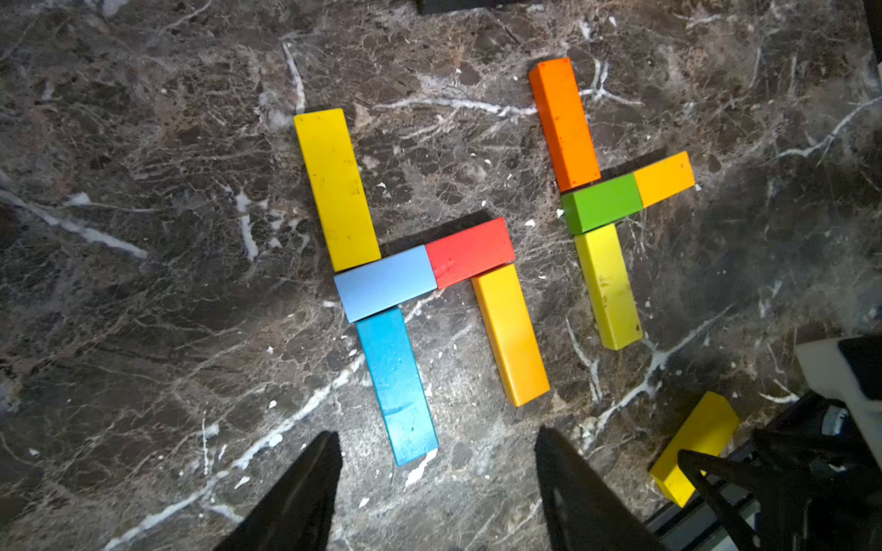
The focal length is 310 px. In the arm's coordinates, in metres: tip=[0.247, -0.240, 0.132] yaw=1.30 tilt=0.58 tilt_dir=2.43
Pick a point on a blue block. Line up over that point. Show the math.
Blue block: pixel (384, 339)
Spot straight below the gripper: (388, 362)
Error right in the image ~ -0.003 m
Error up in the image ~ 0.014 m
Image right, in the arm's axes = (cos(yaw), sin(yaw)) = (cos(1.30), sin(1.30)) = (0.267, 0.964)
Image up, in the arm's axes = (-sin(yaw), cos(yaw)) = (-0.964, 0.267)
Move = error right * image right + error up * image up = -0.003 * (0.267, 0.964) + 0.014 * (-0.964, 0.267) = (-0.014, 0.001) m
New position = tip + move = (0.247, -0.240) + (-0.014, 0.001) = (0.233, -0.239) m
Distance to move = sqrt((-0.014)**2 + 0.001**2) = 0.014 m
Lined up already (within 0.02 m)? 0.014 < 0.02, so yes
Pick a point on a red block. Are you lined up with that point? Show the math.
Red block: pixel (476, 249)
Spot straight below the gripper: (388, 362)
Error right in the image ~ 0.058 m
Error up in the image ~ 0.068 m
Image right, in the arm's axes = (cos(yaw), sin(yaw)) = (cos(1.30), sin(1.30)) = (0.267, 0.964)
Image up, in the arm's axes = (-sin(yaw), cos(yaw)) = (-0.964, 0.267)
Move = error right * image right + error up * image up = 0.058 * (0.267, 0.964) + 0.068 * (-0.964, 0.267) = (-0.050, 0.074) m
New position = tip + move = (0.247, -0.240) + (-0.050, 0.074) = (0.197, -0.166) m
Distance to move = sqrt((-0.050)**2 + 0.074**2) = 0.089 m
Lined up (within 0.02 m)? 0.089 >= 0.02, so no
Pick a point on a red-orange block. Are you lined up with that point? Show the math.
Red-orange block: pixel (552, 79)
Spot straight below the gripper: (388, 362)
Error right in the image ~ 0.119 m
Error up in the image ~ 0.188 m
Image right, in the arm's axes = (cos(yaw), sin(yaw)) = (cos(1.30), sin(1.30)) = (0.267, 0.964)
Image up, in the arm's axes = (-sin(yaw), cos(yaw)) = (-0.964, 0.267)
Move = error right * image right + error up * image up = 0.119 * (0.267, 0.964) + 0.188 * (-0.964, 0.267) = (-0.149, 0.165) m
New position = tip + move = (0.247, -0.240) + (-0.149, 0.165) = (0.098, -0.075) m
Distance to move = sqrt((-0.149)**2 + 0.165**2) = 0.222 m
Lined up (within 0.02 m)? 0.222 >= 0.02, so no
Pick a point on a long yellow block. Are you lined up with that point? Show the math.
Long yellow block: pixel (323, 134)
Spot straight below the gripper: (388, 362)
Error right in the image ~ -0.040 m
Error up in the image ~ 0.130 m
Image right, in the arm's axes = (cos(yaw), sin(yaw)) = (cos(1.30), sin(1.30)) = (0.267, 0.964)
Image up, in the arm's axes = (-sin(yaw), cos(yaw)) = (-0.964, 0.267)
Move = error right * image right + error up * image up = -0.040 * (0.267, 0.964) + 0.130 * (-0.964, 0.267) = (-0.136, -0.004) m
New position = tip + move = (0.247, -0.240) + (-0.136, -0.004) = (0.111, -0.244) m
Distance to move = sqrt((-0.136)**2 + (-0.004)**2) = 0.136 m
Lined up (within 0.02 m)? 0.136 >= 0.02, so no
